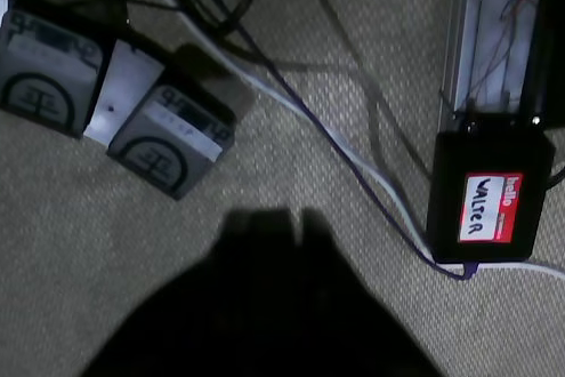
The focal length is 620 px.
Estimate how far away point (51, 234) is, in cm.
72.6
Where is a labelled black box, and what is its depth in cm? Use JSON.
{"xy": [490, 194], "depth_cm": 57.8}
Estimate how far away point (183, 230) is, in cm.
71.9
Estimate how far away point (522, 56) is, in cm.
53.0
